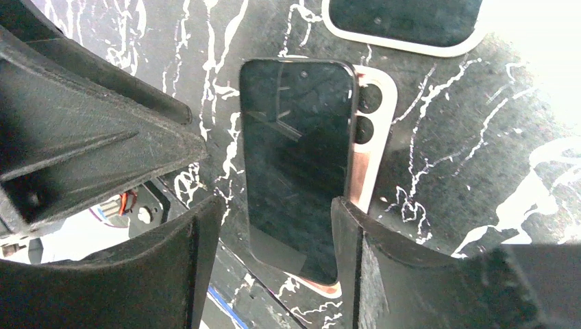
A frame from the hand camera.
quick check: the phone at <299, 92> left or right of the tool tip Answer: Right.
Distance from the jaw tips to the phone at <299, 92> along the approach axis? Roughly is fine. Answer: 51 mm.
